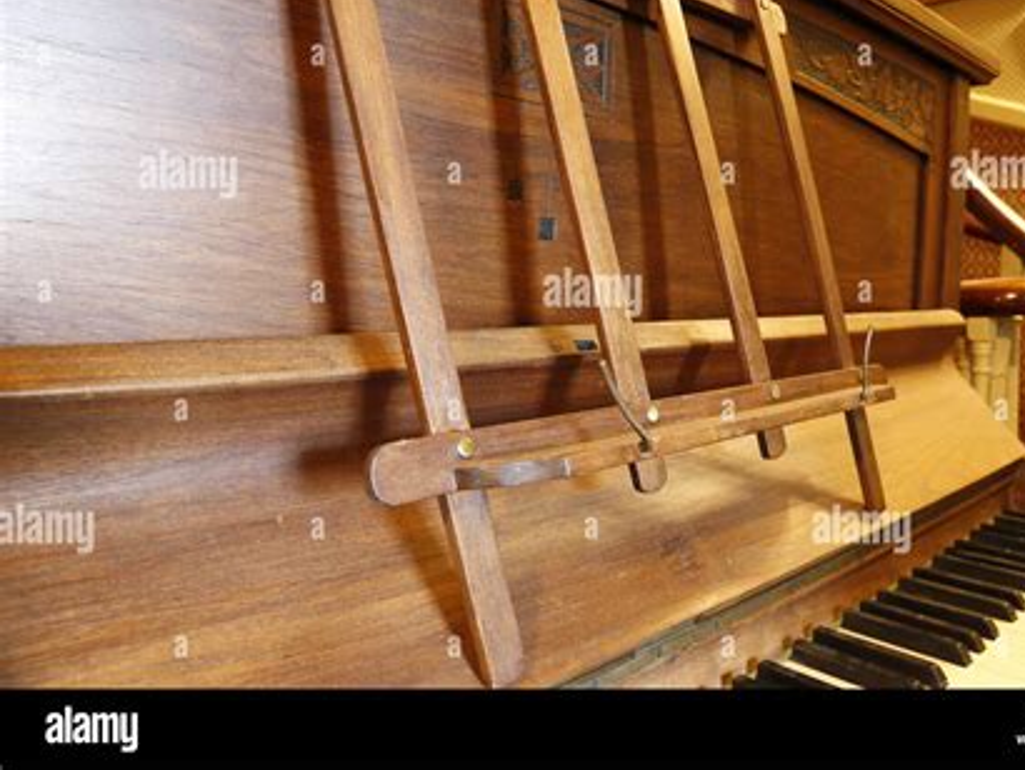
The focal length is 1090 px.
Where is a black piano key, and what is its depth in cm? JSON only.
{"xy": [848, 666], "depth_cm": 74.3}
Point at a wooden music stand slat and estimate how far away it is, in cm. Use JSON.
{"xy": [816, 228], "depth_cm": 93.0}
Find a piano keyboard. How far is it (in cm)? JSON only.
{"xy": [978, 616], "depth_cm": 83.2}
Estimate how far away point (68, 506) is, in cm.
56.1
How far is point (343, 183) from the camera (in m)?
0.69
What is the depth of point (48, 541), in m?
0.55
